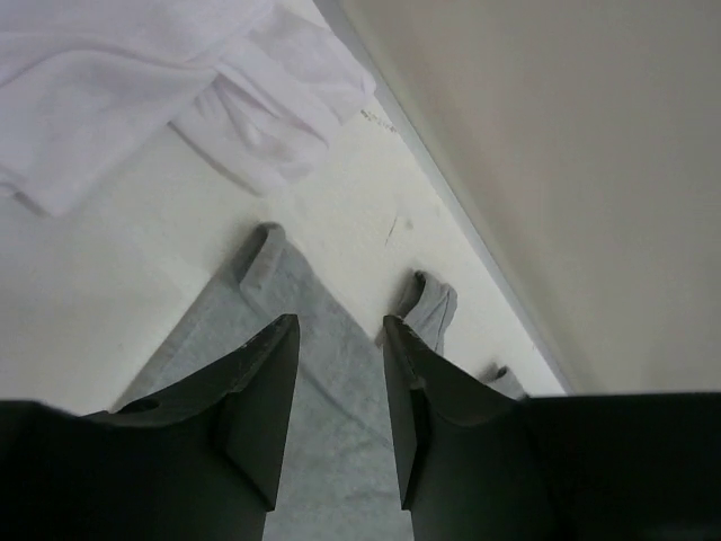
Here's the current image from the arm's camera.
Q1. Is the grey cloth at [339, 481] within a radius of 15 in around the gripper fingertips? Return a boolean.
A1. true

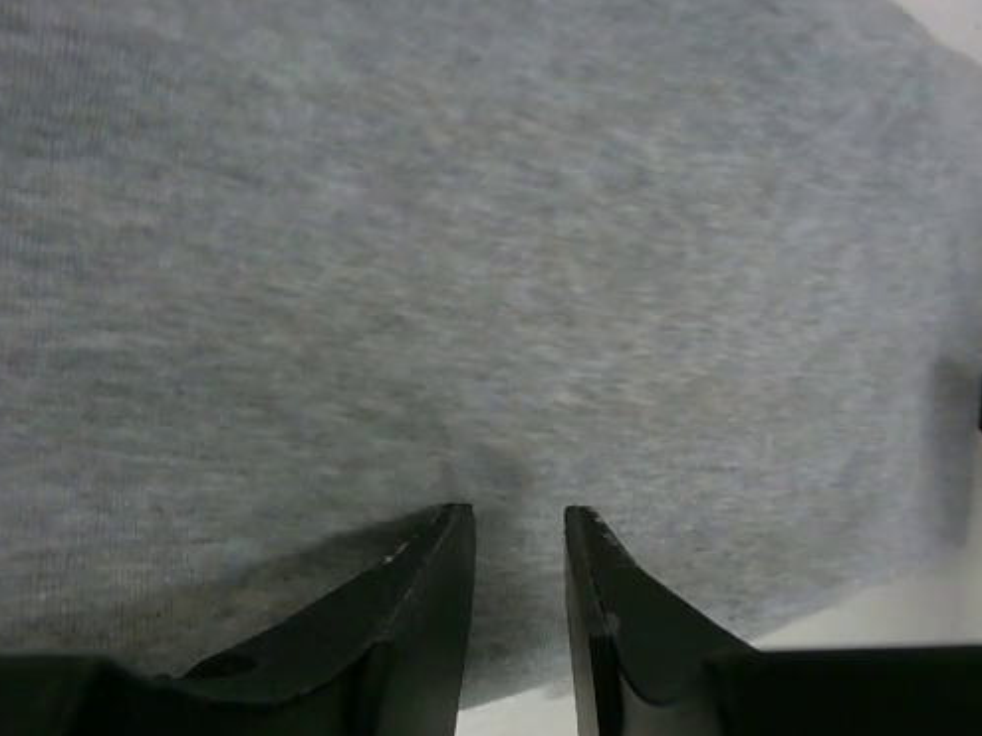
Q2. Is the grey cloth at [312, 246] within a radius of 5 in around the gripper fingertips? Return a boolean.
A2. true

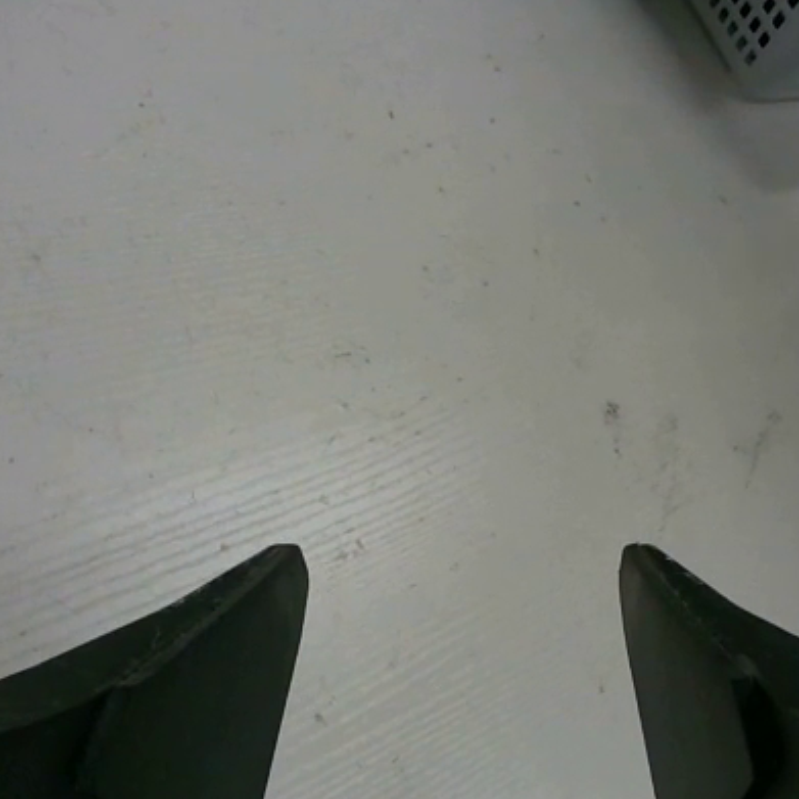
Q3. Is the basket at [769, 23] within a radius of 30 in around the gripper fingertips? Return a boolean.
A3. true

